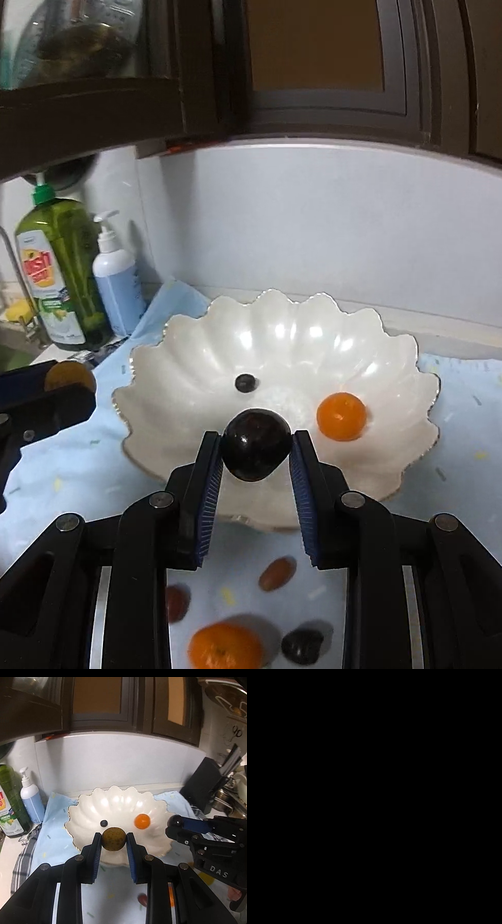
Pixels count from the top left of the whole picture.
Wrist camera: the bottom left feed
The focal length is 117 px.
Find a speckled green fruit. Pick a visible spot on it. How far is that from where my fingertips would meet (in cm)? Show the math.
Where the fingertips would meet: at (113, 836), depth ≈ 13.1 cm
Speckled green fruit: at (113, 839), depth ≈ 11.2 cm
Forward = object depth − fingertip depth = 11.2 − 13.1 = -1.9 cm
Right of the fingertips ≈ 0.1 cm
Down from the fingertips ≈ -0.2 cm
Distance = √(forward² + right² + down²) = √((-1.9)² + 0.1² + (-0.2)²) = 1.9 cm
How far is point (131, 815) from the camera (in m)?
0.371
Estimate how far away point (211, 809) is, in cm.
43.4
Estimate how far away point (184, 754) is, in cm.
41.9
